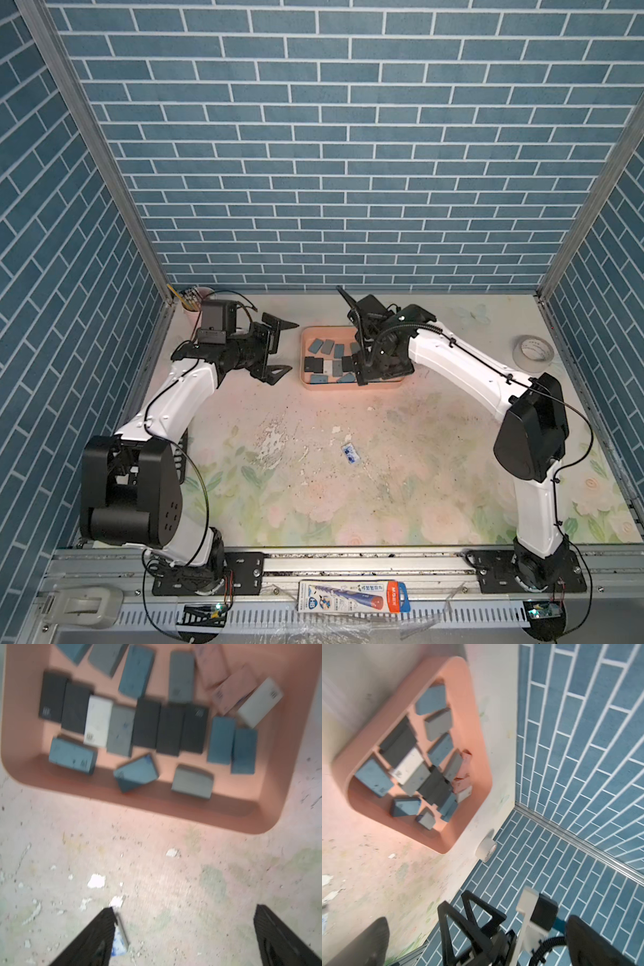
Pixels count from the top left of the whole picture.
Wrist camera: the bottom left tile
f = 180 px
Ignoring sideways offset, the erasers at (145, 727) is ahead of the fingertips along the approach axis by 0.146 metres.
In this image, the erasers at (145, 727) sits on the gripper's left.
